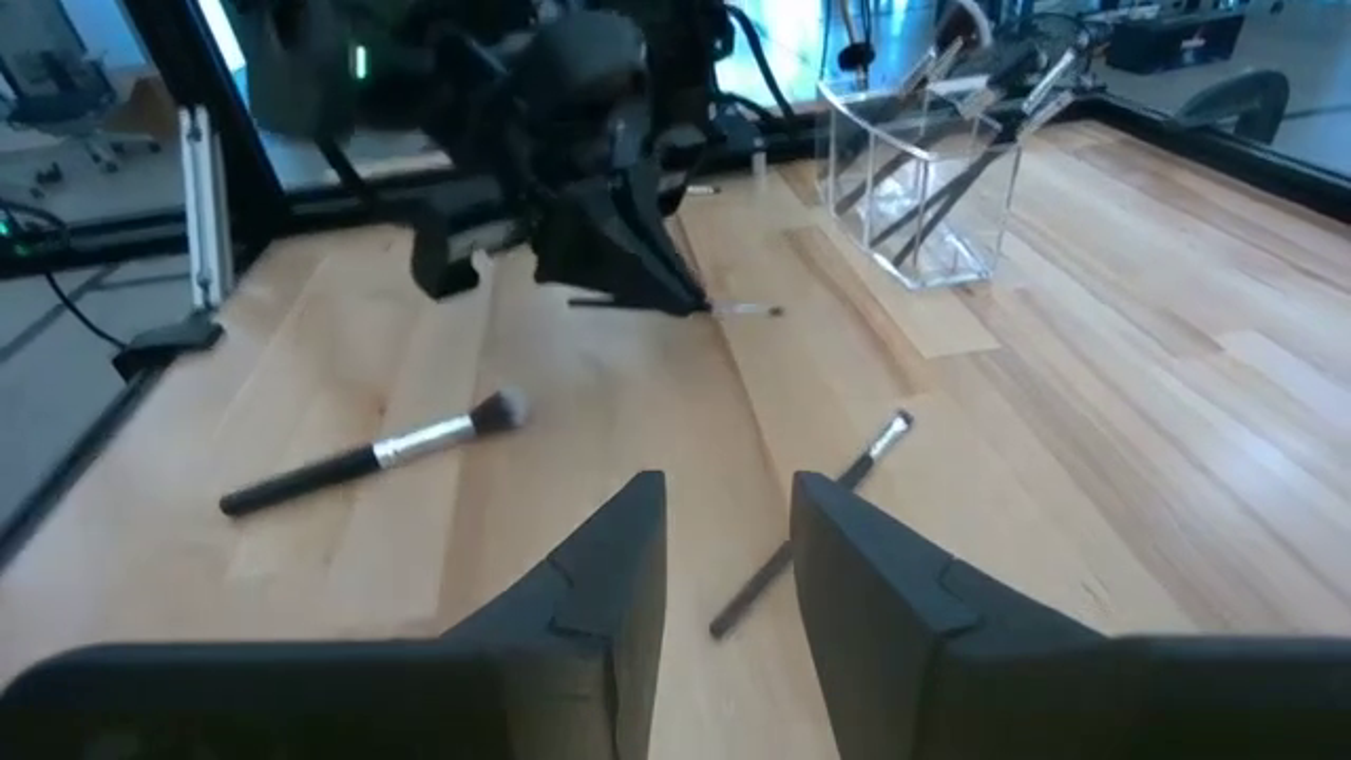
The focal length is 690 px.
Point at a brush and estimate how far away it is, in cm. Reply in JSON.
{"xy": [495, 419], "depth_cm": 33.0}
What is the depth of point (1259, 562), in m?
0.233
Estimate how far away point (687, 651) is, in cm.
22.9
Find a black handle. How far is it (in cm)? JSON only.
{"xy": [353, 463], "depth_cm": 31.3}
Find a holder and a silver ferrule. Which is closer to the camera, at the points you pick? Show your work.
Holder: pixel (917, 155), depth ≈ 36.0 cm
Silver ferrule: pixel (438, 435), depth ≈ 32.6 cm
Depths: 32.6 < 36.0
Answer: silver ferrule
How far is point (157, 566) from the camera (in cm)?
28.5
